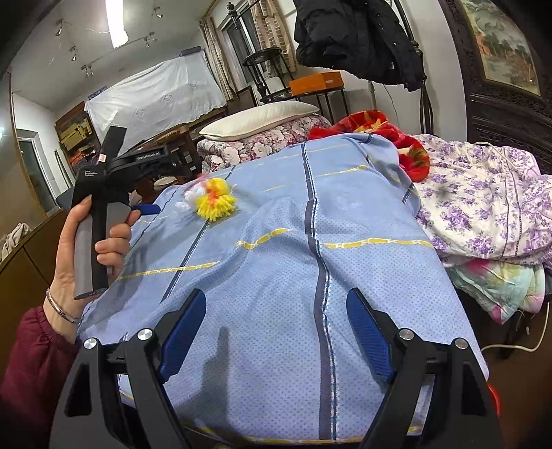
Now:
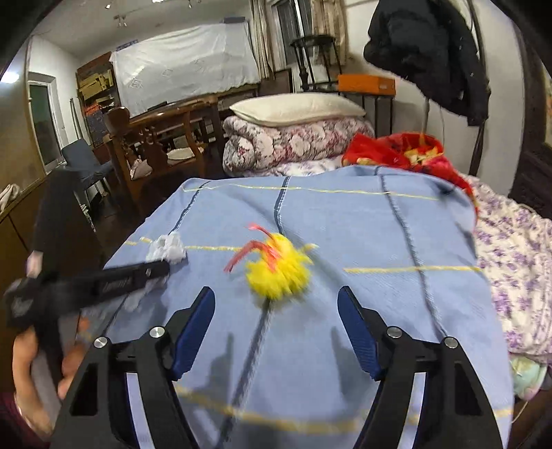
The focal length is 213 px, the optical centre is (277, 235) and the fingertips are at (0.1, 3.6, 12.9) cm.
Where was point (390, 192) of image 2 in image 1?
[306, 150]
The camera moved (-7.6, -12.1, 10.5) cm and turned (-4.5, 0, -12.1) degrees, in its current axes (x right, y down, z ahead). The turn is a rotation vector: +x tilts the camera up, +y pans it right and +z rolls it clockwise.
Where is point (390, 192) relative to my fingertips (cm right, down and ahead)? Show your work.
Match in image 1: (306, 150)
Lens distortion: too large to triangulate
Depth ≈ 29.1 cm
Right of the camera ≈ 17.4 cm
Down from the camera ≈ -6.7 cm
From the fingertips = (right, down, depth) - fingertips = (17.4, -6.7, 29.1) - (0.1, 3.6, 12.9) = (17.3, -10.3, 16.2) cm
Between the fingers? no
